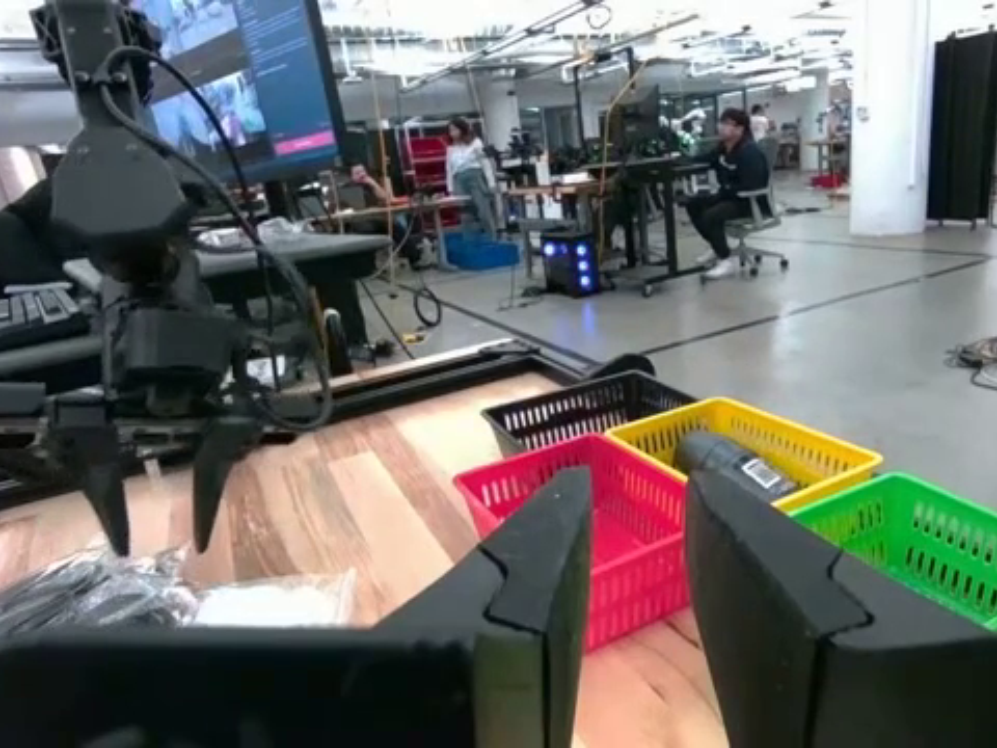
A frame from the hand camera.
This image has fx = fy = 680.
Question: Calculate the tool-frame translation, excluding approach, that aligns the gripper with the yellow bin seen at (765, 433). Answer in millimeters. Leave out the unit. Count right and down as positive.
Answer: [126, 157]

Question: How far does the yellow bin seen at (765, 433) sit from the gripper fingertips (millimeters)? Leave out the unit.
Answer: 405

